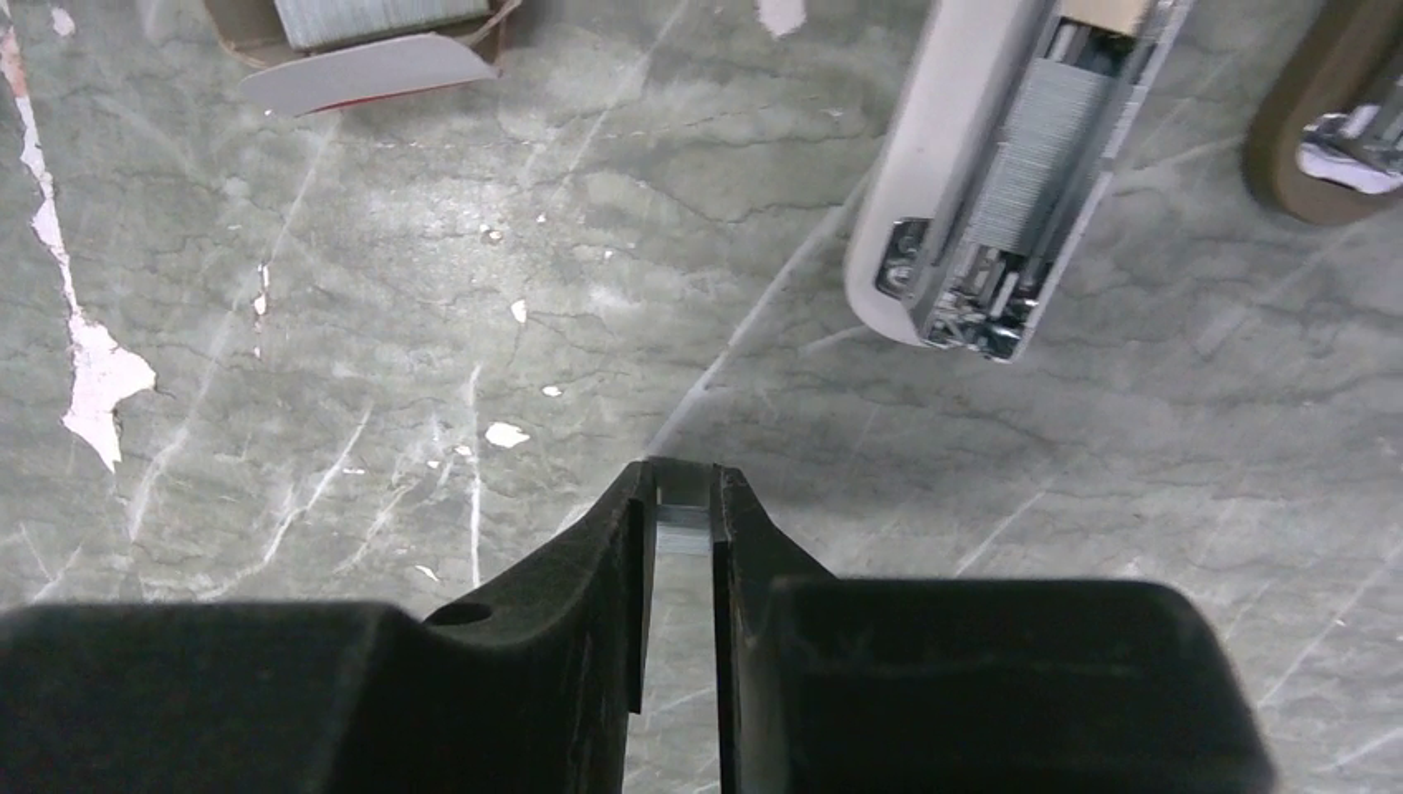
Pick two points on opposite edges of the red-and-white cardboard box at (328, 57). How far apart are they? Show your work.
Actual size ≈ 3.7 cm
Edge pixels: (237, 57), (497, 57)
Apparent size = 497 - 237 = 260 px
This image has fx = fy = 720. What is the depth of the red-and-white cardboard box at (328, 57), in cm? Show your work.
Depth = focal length * actual size / apparent size = 720 * 3.7 / 260 = 10.2 cm
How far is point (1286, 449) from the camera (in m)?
0.148
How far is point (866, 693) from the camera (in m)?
0.031
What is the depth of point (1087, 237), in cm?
12.6
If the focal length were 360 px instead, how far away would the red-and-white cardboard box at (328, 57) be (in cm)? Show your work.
Depth = focal length * actual size / apparent size = 360 * 3.7 / 260 = 5.1 cm
